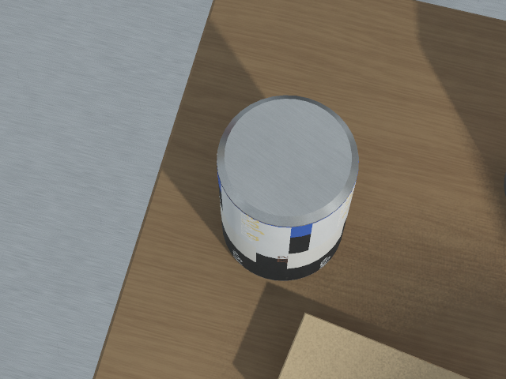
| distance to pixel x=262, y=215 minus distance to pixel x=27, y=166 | -1043 millimetres |
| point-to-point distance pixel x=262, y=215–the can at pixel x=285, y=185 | 20 millimetres |
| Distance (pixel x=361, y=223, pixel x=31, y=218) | 983 millimetres |
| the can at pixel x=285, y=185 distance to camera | 543 millimetres |
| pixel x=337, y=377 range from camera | 585 millimetres |
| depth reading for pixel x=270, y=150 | 550 millimetres |
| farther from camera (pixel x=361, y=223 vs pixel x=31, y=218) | pixel x=31, y=218 |
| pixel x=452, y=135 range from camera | 673 millimetres |
